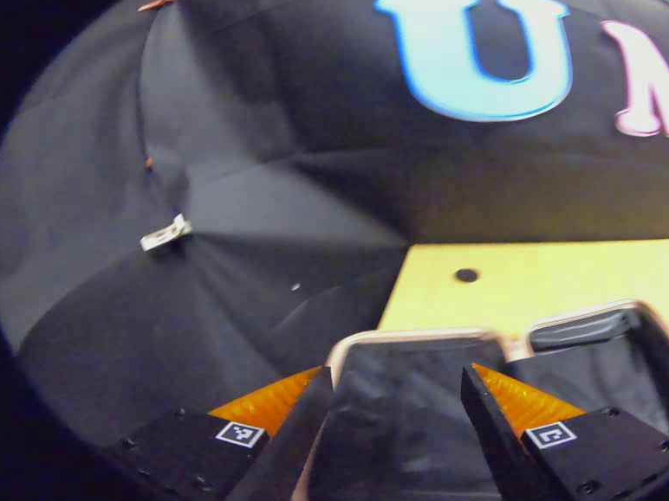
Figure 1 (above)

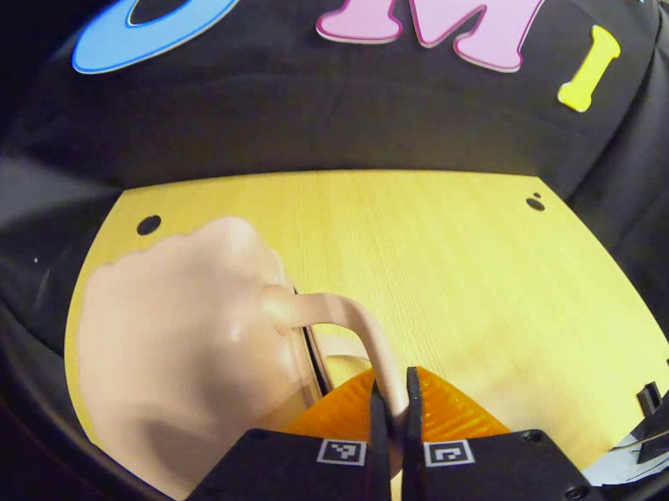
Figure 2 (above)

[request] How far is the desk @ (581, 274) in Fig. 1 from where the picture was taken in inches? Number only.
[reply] 16.0
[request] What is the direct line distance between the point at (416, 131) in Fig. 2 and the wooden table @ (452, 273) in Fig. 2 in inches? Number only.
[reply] 12.4
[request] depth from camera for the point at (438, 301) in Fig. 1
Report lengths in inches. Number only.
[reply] 19.2
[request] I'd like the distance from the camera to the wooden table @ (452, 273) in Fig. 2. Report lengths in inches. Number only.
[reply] 16.5
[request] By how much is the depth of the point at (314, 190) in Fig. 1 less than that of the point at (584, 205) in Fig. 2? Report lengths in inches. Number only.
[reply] 4.5
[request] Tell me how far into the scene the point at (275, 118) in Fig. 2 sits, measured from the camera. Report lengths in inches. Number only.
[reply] 16.3
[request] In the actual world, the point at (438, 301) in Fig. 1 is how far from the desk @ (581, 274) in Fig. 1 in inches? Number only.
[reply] 13.0
